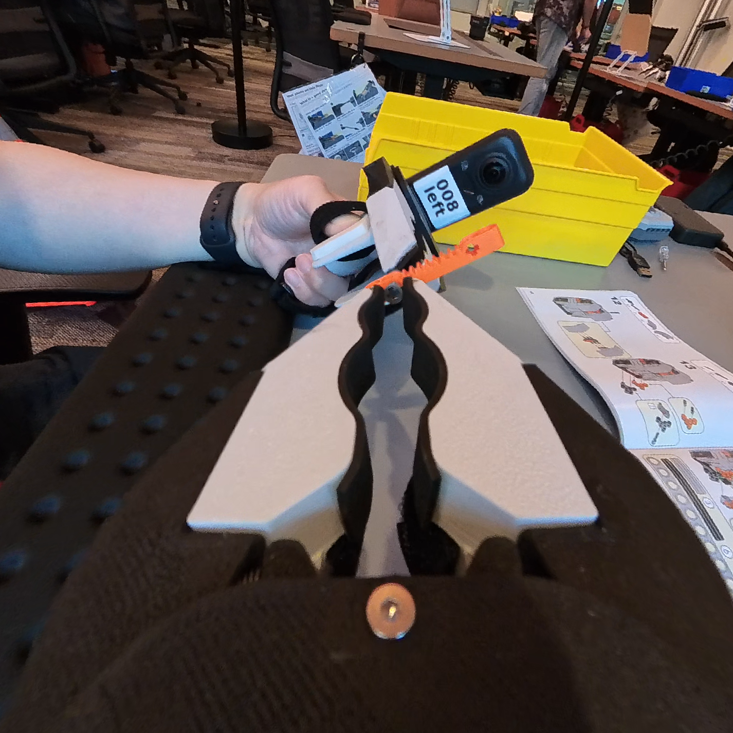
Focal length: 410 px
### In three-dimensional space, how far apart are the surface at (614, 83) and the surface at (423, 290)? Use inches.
The distance separating the surface at (614, 83) and the surface at (423, 290) is roughly 145.1 inches.

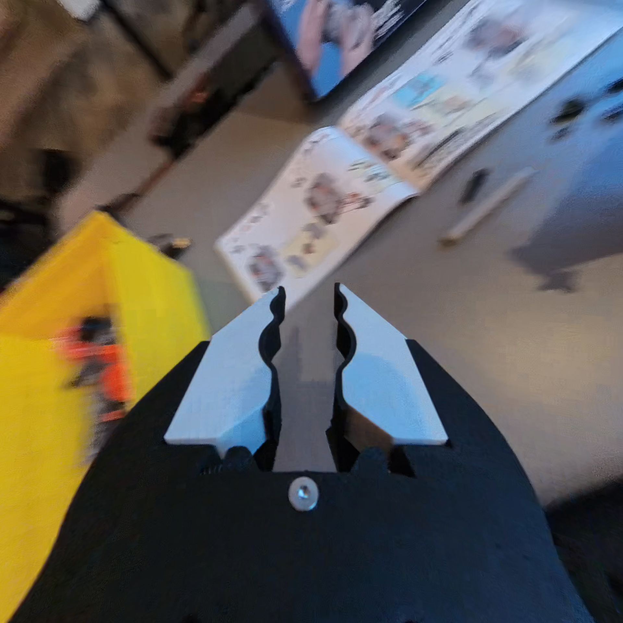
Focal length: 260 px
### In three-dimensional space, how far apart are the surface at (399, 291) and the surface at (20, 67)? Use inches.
The distance separating the surface at (399, 291) and the surface at (20, 67) is roughly 239.0 inches.

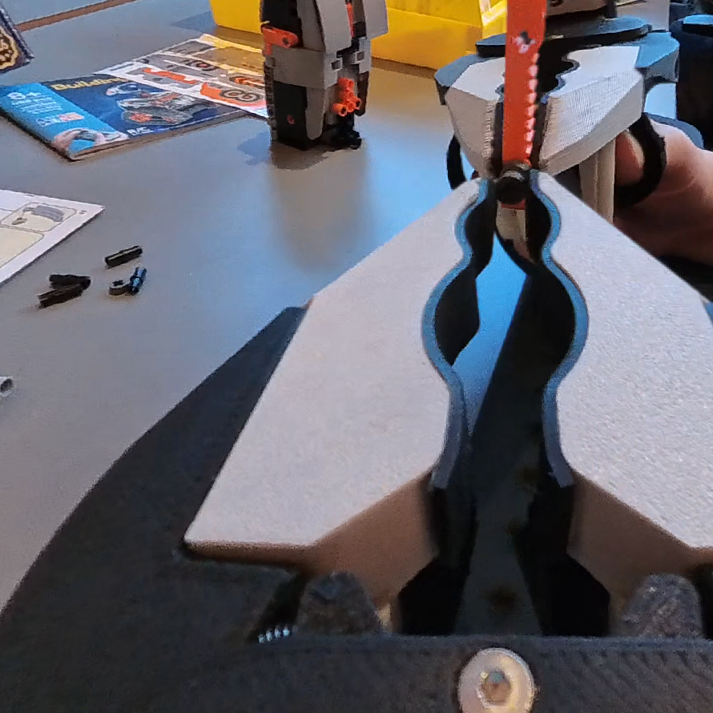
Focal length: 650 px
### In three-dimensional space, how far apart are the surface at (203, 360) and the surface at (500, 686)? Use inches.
The distance separating the surface at (203, 360) and the surface at (500, 686) is roughly 10.0 inches.

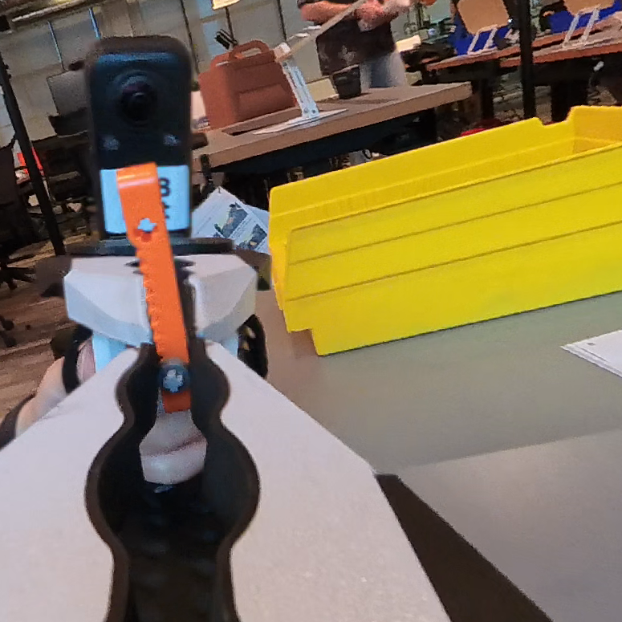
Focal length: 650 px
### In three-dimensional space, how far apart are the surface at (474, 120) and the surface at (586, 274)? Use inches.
The distance separating the surface at (474, 120) and the surface at (586, 274) is roughly 193.0 inches.

